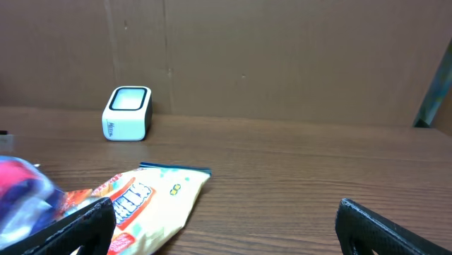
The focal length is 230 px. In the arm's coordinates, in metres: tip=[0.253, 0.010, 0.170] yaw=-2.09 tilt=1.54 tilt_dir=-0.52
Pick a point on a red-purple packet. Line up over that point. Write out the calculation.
Red-purple packet: at (17, 191)
Going straight down, the gripper lands: below the picture
Gap right in the picture ~ -0.212 m
Gap up in the picture ~ 0.111 m
Picture right, in the arm's axes = (cos(yaw), sin(yaw)) = (cos(-2.09), sin(-2.09)) = (-0.496, -0.868)
Picture up, in the arm's axes = (-sin(yaw), cos(yaw)) = (0.868, -0.496)
Move = gap right * picture right + gap up * picture up = -0.212 * (-0.496, -0.868) + 0.111 * (0.868, -0.496) = (0.202, 0.129) m
Target = tip + move = (0.253, 0.010) + (0.202, 0.129) = (0.455, 0.139) m
Length of the move = sqrt(0.202**2 + 0.129**2) = 0.240 m
Lined up before the move (within 0.02 m)? 0.240 >= 0.02, so no
